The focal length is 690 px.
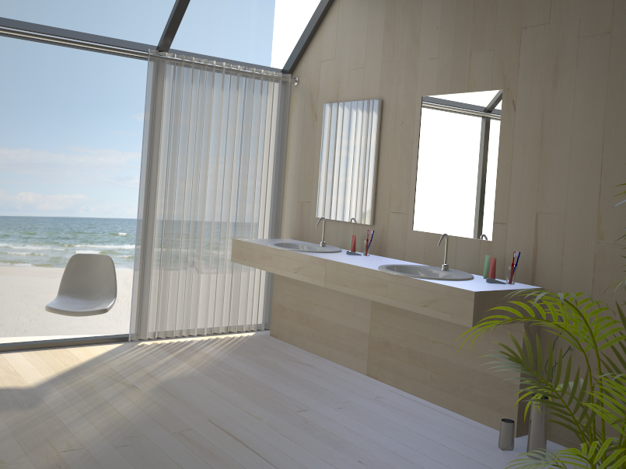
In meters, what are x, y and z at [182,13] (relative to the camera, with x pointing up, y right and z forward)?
(1.55, -0.92, 4.77)

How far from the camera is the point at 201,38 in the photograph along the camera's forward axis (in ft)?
49.4

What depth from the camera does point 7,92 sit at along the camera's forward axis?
1375 centimetres

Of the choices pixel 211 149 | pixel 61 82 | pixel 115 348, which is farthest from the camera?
pixel 61 82

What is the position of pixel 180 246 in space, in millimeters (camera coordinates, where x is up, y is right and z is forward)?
(-86, -968, 5088)

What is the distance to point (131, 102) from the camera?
48.3 ft

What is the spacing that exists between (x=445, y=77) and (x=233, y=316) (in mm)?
2508

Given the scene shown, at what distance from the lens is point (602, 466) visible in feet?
6.35

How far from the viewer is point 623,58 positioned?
10.6 feet

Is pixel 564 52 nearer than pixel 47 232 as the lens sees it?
Yes

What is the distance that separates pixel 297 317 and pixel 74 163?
1060 cm

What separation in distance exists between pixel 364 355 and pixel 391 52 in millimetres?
2045

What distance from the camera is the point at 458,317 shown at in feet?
11.2

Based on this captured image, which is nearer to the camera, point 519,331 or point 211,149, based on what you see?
point 519,331

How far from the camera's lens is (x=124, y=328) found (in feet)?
49.7

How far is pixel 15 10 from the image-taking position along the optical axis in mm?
13637

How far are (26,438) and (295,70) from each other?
346 cm

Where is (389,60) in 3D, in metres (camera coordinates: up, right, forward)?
(1.18, 0.52, 4.61)

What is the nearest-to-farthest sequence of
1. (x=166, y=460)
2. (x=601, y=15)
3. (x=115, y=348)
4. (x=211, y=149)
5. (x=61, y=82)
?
1. (x=166, y=460)
2. (x=601, y=15)
3. (x=115, y=348)
4. (x=211, y=149)
5. (x=61, y=82)

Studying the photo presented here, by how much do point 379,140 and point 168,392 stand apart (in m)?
2.12

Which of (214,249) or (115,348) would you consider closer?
(115,348)

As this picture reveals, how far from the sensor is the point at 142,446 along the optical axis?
3.19 meters

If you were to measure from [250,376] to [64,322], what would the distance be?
11.4 metres
